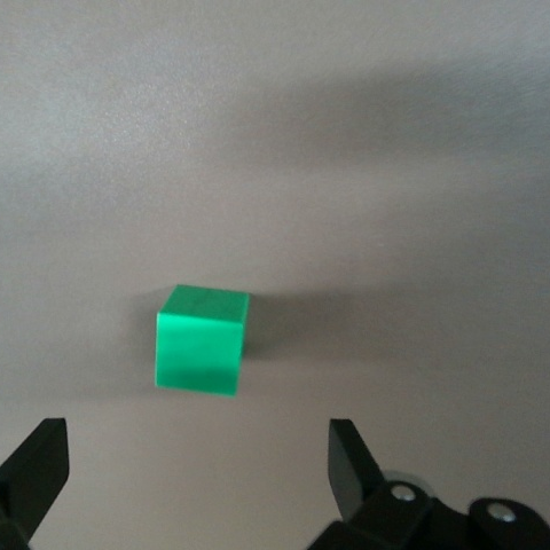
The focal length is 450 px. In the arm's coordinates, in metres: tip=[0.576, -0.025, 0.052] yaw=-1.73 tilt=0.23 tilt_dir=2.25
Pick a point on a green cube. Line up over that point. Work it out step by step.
Green cube: at (202, 321)
Spot straight below the gripper: (224, 374)
Error right in the image ≈ -0.002 m
Error up in the image ≈ 0.041 m
Image right, in the arm's axes = (cos(yaw), sin(yaw)) = (cos(-1.73), sin(-1.73)) = (-0.159, -0.987)
Image up, in the arm's axes = (-sin(yaw), cos(yaw)) = (0.987, -0.159)
Move = error right · image right + error up · image up = -0.002 · (-0.159, -0.987) + 0.041 · (0.987, -0.159) = (0.041, -0.005) m
Target = tip + move = (0.576, -0.025) + (0.041, -0.005) = (0.617, -0.030) m
Length of the move = √(0.041² + (-0.005)²) = 0.041 m
Lined up before the move (within 0.02 m)? 0.041 ≥ 0.02, so no
